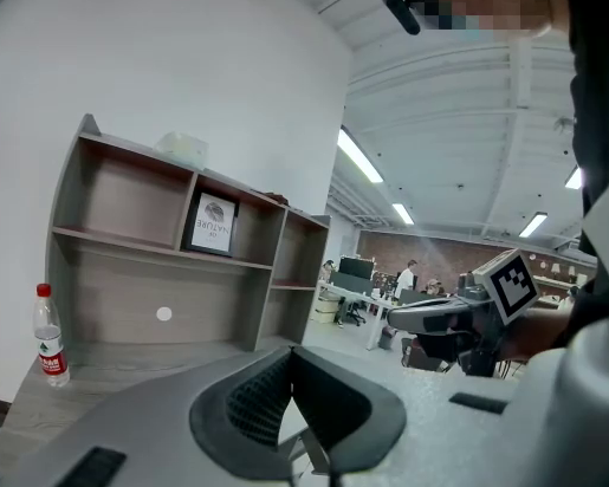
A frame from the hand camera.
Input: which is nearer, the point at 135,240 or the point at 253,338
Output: point at 135,240
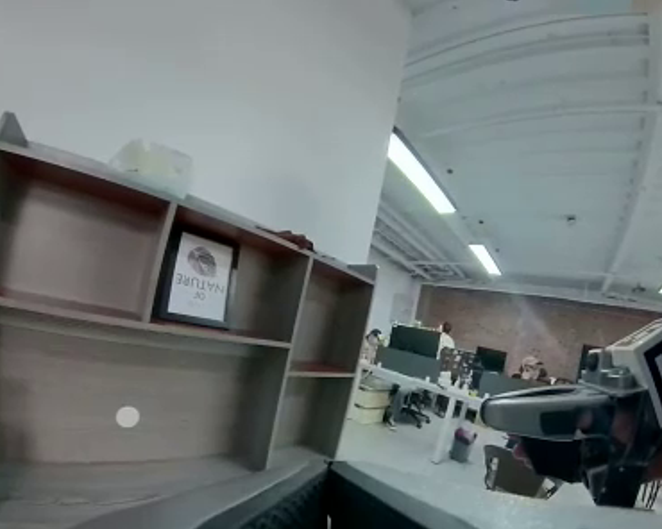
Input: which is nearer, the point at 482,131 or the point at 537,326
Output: point at 482,131
